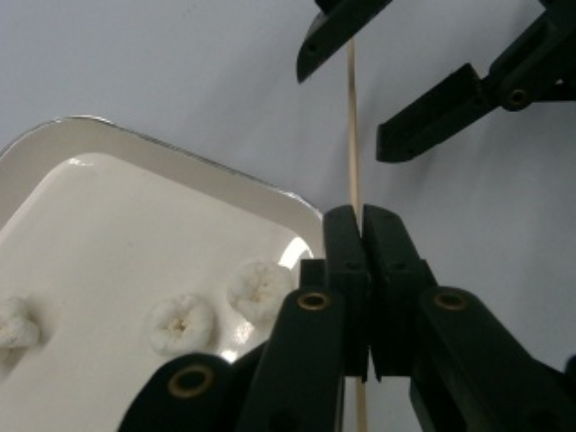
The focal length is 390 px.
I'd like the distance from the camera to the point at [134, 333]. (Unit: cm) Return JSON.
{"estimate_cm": 15}

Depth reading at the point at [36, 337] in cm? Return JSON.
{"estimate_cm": 15}

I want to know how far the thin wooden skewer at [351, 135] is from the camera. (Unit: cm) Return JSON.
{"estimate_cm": 18}

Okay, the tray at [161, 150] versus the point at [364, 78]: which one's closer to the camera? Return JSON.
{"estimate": "tray at [161, 150]"}

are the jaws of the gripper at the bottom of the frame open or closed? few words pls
Closed, or nearly so

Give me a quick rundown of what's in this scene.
A black gripper at the bottom of the frame has its jaws closed on a thin wooden stick, and a second black gripper reaches in from the top right with its jaws apart around the stick. On the left is a white tray with a few round, whitish pieces that look like peeled fruit or something similar. Everything is over a plain light grey surface.

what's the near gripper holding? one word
Skewer

